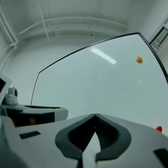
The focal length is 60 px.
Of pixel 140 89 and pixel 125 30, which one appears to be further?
pixel 125 30

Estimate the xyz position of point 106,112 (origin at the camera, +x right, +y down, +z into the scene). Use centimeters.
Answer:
(8.8, 11.4, 22.9)

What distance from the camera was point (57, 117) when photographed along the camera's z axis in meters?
0.11

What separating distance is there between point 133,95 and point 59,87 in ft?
1.41

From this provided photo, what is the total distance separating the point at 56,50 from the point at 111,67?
5.211 feet

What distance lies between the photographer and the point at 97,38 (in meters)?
1.68

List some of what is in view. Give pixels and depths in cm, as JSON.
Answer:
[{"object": "orange magnet", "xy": [139, 59], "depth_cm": 20.8}]

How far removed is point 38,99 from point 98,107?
583 millimetres

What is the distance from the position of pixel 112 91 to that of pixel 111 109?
72 mm

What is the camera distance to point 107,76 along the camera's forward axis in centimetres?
27.8

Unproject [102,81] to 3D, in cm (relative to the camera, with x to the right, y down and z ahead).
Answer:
(8.4, -1.1, 28.3)

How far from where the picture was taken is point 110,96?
0.786 ft

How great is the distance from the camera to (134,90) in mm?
195

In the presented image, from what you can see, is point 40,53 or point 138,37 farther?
point 40,53

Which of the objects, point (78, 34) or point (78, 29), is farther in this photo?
point (78, 34)

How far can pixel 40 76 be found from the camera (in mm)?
708

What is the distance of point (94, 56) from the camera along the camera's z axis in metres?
0.36

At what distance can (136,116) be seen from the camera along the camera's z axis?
163 millimetres
